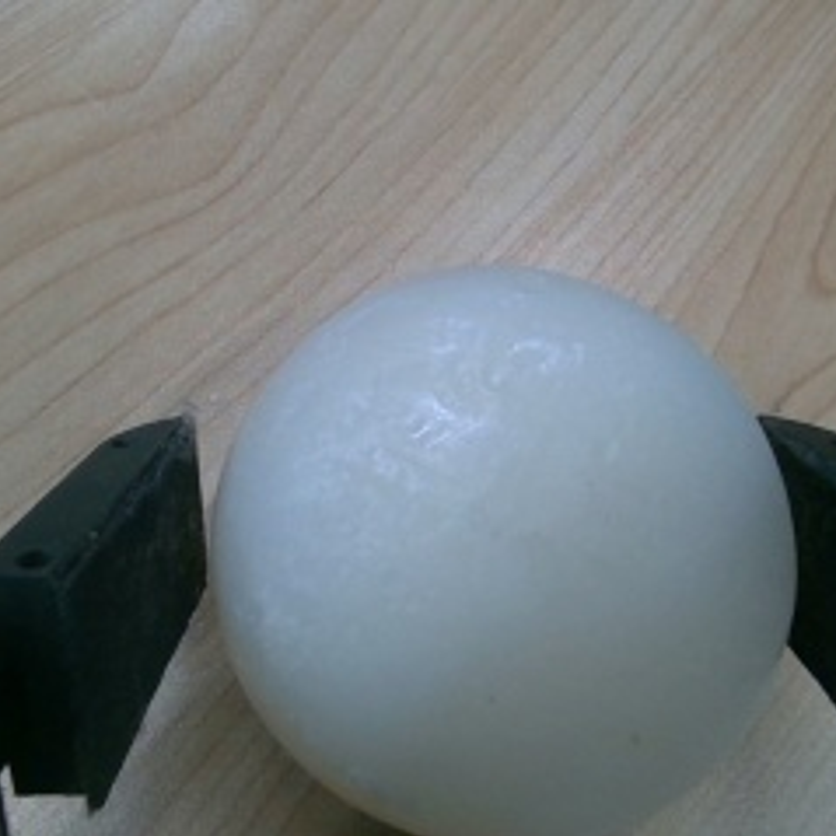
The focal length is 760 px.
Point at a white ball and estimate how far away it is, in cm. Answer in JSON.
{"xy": [501, 533], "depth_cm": 7.0}
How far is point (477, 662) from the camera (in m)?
0.07
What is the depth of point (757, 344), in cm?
12.5
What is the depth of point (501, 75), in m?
0.14
